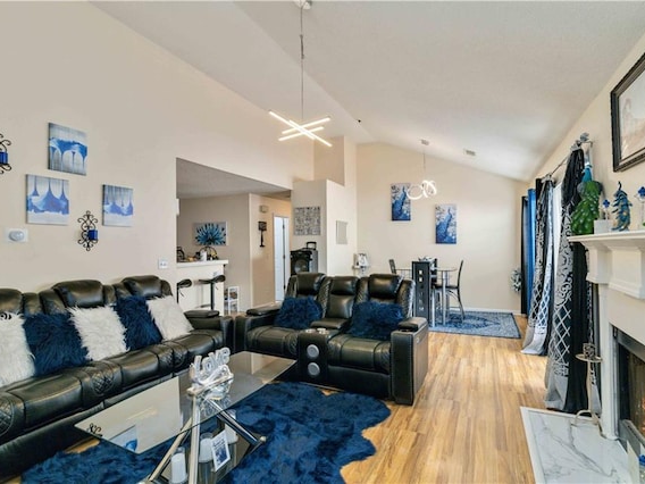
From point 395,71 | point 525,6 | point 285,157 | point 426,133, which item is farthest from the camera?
point 285,157

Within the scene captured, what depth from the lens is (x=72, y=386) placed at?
2.39 m

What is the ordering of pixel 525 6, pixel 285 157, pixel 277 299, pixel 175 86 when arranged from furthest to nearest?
pixel 277 299 → pixel 285 157 → pixel 175 86 → pixel 525 6

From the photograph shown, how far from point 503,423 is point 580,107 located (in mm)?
2749

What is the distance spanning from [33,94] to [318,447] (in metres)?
3.80

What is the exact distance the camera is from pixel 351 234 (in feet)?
26.7

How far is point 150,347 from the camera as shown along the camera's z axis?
315 cm

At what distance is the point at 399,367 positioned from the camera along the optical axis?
303 centimetres

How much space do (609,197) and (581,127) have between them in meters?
0.92

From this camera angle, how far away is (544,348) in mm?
4431

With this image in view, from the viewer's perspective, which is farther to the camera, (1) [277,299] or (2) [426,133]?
(1) [277,299]

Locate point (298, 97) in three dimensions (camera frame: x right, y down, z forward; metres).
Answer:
(-0.39, -2.32, 5.55)

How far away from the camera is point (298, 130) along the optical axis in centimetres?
376

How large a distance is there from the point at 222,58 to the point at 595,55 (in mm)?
3911

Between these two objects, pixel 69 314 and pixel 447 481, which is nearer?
pixel 447 481

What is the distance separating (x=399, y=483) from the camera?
2.05 metres

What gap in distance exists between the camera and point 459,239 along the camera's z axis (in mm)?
7465

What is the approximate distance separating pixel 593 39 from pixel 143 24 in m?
4.13

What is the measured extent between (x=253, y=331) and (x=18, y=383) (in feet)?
6.41

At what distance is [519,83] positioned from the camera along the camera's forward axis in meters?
2.90

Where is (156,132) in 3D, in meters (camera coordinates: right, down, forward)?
(-2.03, -1.34, 4.25)

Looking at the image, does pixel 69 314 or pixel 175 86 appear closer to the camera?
pixel 69 314

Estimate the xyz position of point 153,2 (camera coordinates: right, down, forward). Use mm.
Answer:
(-1642, -2332, 3391)
